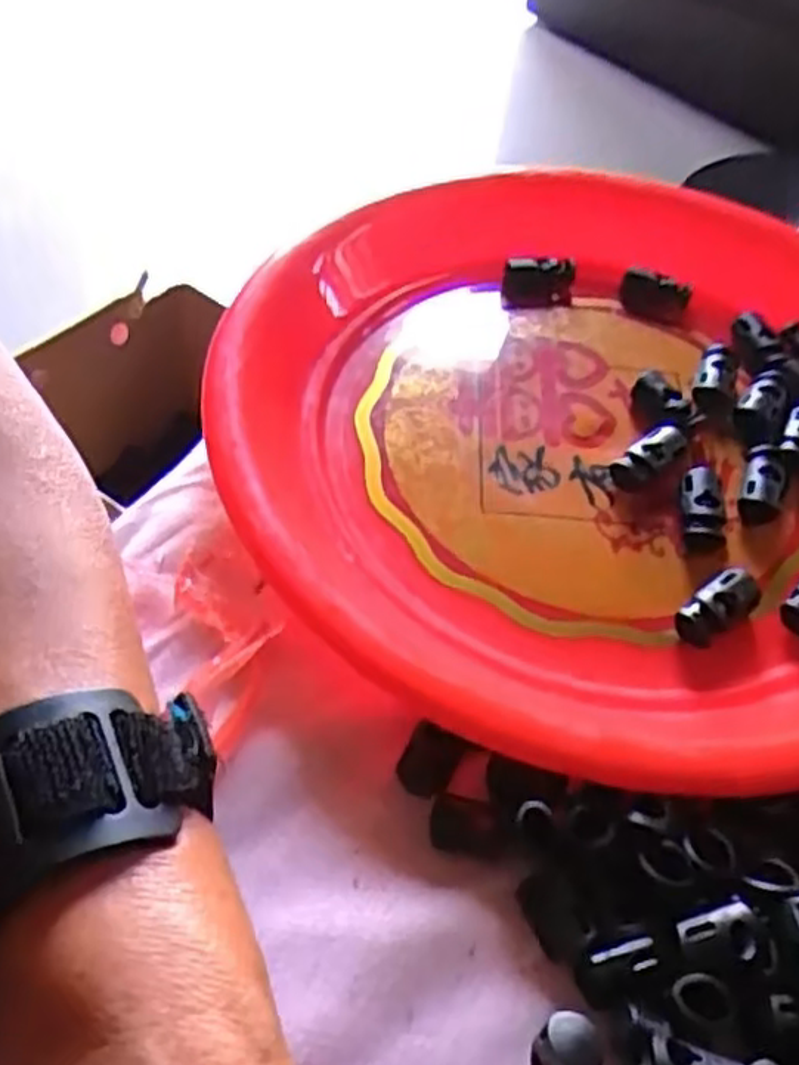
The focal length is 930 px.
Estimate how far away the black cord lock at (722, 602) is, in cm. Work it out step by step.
Edges: (677, 633), (755, 579)
Physical size ~ 2.8 cm
Apparent size = sqrt((755 - 677)**2 + (633 - 579)**2) = 95 px
Depth = focal length * physical size / apparent size = 930 * 2.8 / 95 = 27.4 cm
